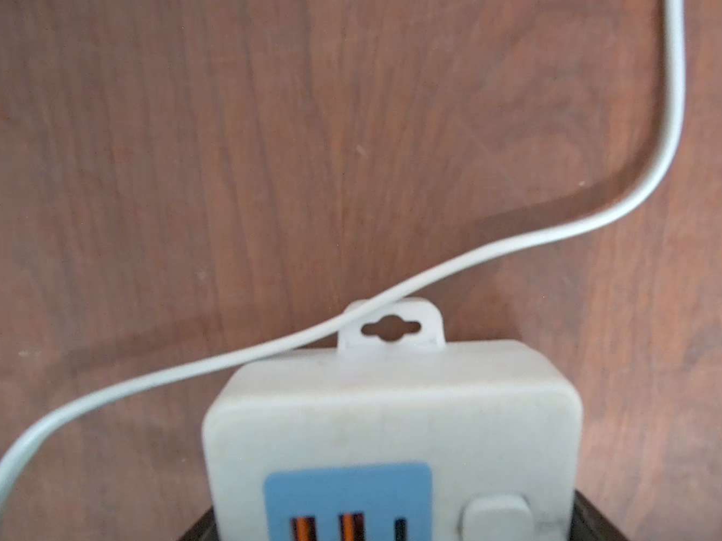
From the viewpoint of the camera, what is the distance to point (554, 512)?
0.207 feet

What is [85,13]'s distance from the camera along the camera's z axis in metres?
0.087

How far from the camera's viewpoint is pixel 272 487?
0.065 metres

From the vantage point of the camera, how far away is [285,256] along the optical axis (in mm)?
93

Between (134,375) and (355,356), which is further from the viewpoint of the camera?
(134,375)

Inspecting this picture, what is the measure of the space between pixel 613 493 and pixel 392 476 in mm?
88

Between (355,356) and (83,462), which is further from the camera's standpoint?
(83,462)

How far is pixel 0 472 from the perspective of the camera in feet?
0.344

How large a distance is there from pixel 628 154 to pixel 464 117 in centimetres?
4.2

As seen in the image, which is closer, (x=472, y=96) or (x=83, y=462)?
(x=472, y=96)

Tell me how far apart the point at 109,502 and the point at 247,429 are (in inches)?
2.99

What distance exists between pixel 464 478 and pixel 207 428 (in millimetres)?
47

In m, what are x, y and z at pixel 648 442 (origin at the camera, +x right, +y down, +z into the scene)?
(0.087, 0.049, 0.098)

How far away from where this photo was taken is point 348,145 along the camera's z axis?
88 millimetres

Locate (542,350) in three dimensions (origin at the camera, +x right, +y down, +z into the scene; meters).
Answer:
(0.050, 0.021, 0.094)

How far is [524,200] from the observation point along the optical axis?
3.45 inches

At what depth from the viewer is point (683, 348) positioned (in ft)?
0.302

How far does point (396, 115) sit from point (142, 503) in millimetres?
121

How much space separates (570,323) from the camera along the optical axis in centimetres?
9.2

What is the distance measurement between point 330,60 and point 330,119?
1.2 centimetres

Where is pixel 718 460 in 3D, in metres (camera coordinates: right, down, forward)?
(0.113, 0.056, 0.098)
